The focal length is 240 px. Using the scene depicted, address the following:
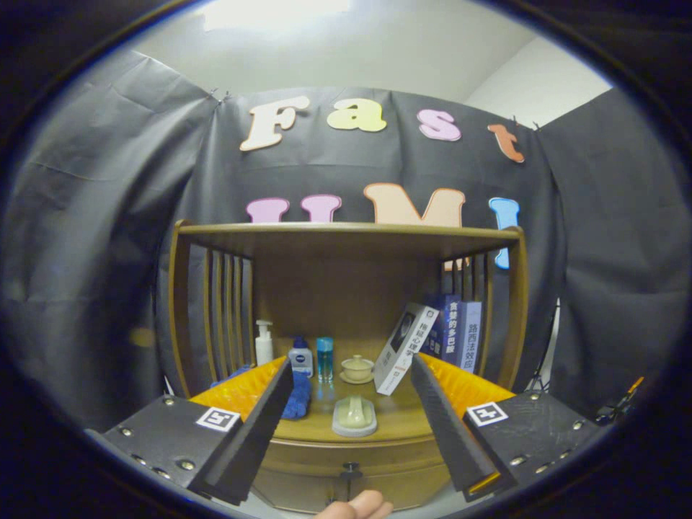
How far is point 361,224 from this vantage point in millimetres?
315

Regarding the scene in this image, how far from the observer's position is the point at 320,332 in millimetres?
628

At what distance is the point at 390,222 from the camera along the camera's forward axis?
2.283 feet

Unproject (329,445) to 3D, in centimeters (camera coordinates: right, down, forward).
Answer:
(-2.9, 33.5, 25.8)

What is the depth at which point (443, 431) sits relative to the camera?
65mm

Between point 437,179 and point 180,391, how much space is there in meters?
1.259

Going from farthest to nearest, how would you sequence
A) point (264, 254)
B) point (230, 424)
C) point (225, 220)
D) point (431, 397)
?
point (225, 220) → point (264, 254) → point (431, 397) → point (230, 424)

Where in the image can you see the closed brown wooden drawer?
(347, 472)

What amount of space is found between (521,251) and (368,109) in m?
0.872

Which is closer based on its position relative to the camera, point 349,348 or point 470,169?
point 349,348

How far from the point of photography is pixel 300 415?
319mm

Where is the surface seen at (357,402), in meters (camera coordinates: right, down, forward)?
(0.018, 0.285, 0.340)

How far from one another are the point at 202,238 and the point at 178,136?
699 mm

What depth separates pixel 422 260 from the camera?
2.103 feet

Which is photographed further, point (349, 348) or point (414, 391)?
point (349, 348)

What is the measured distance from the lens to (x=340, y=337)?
626mm

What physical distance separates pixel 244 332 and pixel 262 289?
154 millimetres

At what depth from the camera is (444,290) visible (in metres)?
0.631
